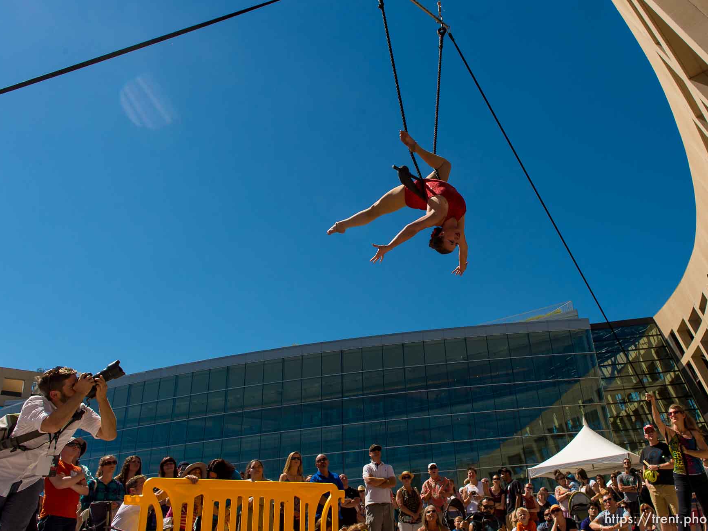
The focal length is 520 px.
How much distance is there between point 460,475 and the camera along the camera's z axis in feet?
73.1

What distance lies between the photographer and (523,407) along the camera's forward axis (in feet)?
76.6

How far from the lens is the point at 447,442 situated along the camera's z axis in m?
23.0

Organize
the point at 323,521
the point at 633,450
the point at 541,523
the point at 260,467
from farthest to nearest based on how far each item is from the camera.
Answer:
the point at 633,450
the point at 541,523
the point at 260,467
the point at 323,521

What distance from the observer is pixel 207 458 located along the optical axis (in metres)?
25.4

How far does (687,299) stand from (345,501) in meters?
23.8

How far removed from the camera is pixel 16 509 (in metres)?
3.05

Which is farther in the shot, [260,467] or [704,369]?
[704,369]

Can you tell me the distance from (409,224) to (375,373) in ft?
69.9

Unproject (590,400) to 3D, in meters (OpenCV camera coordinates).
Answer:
(10.55, 6.02, 23.33)

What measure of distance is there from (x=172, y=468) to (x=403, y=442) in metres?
19.2

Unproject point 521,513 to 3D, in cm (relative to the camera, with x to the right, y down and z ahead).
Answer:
(215, 317, 671)

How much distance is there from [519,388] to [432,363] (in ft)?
13.3

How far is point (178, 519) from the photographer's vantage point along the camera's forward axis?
2477 millimetres

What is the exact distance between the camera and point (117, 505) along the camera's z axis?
5088 millimetres

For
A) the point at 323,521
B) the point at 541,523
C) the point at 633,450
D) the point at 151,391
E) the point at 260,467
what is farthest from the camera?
the point at 151,391

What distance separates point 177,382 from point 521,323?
18.0 metres

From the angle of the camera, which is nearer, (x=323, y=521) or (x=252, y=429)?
(x=323, y=521)

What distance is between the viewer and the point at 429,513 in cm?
663

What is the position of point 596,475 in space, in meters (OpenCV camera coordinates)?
(5.38, 4.67, 11.62)

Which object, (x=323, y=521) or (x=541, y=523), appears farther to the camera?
(x=541, y=523)

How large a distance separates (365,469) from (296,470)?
1236 millimetres

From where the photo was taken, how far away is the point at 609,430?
2285 cm
